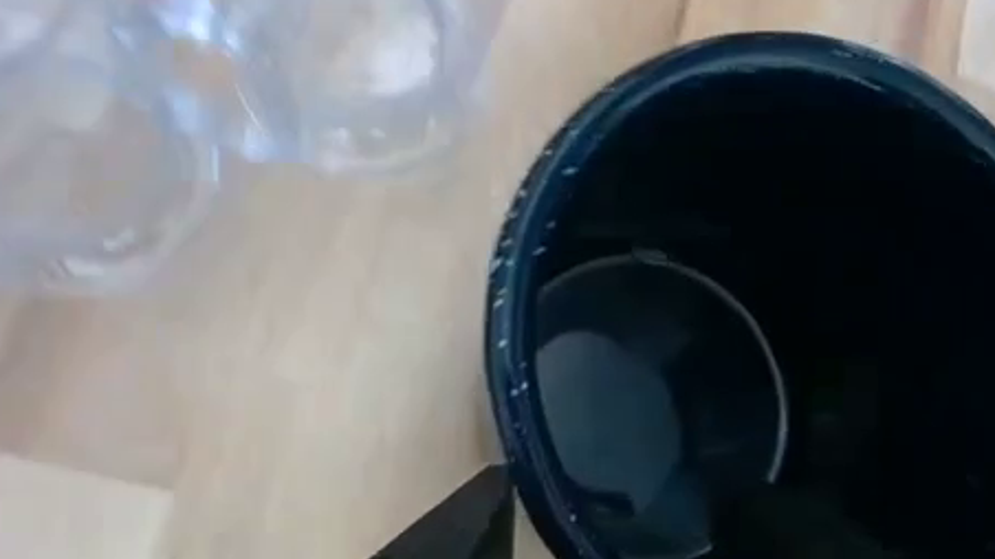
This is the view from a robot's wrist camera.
* **fingertip-to-black mug at x=804, y=355 displacement:** right 5 centimetres, up 0 centimetres, forward 6 centimetres
